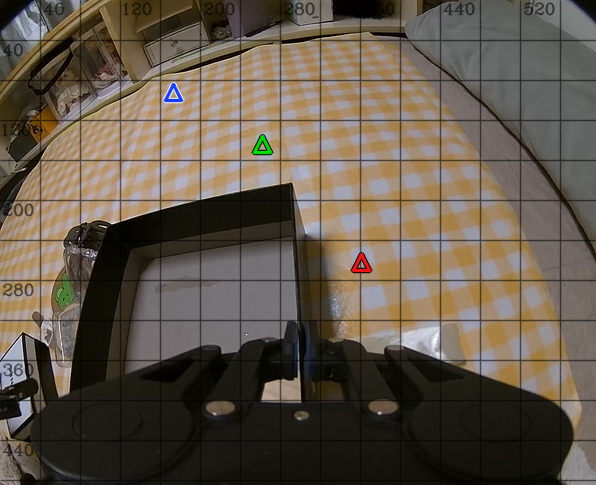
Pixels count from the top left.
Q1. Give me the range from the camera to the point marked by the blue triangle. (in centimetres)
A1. 44

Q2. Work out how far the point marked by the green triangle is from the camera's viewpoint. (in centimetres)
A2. 33

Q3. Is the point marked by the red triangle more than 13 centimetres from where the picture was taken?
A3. Yes

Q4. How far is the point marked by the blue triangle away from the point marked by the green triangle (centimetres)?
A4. 31

